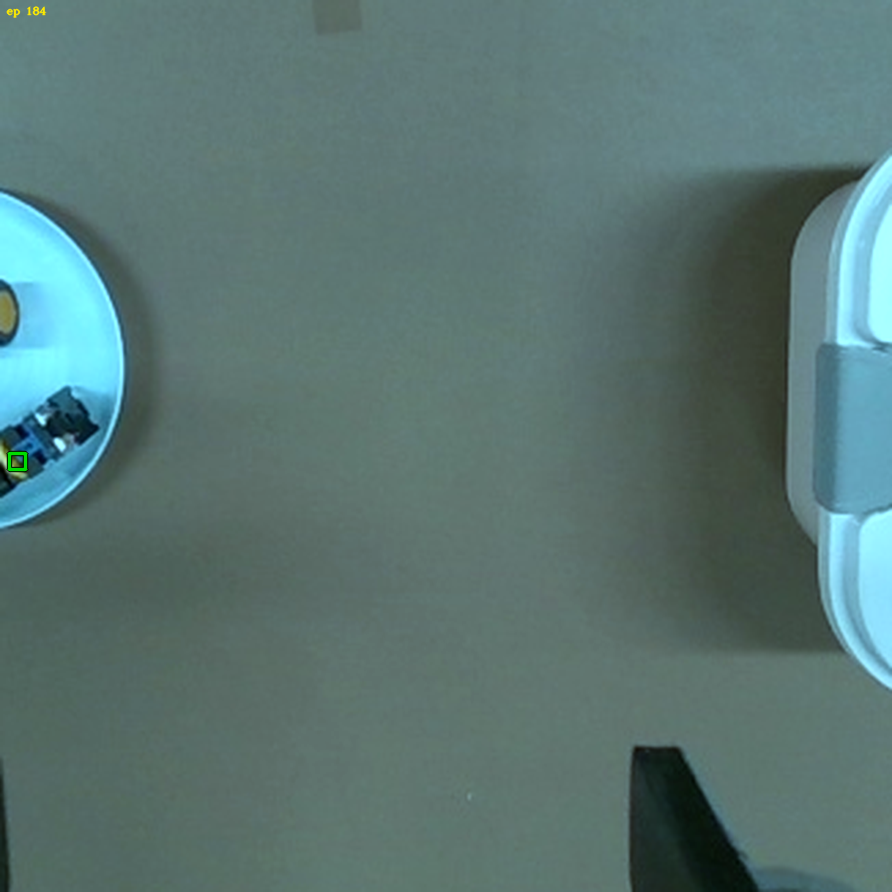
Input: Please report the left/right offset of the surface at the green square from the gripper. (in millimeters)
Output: 180 to the left
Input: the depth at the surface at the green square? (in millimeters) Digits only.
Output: 537
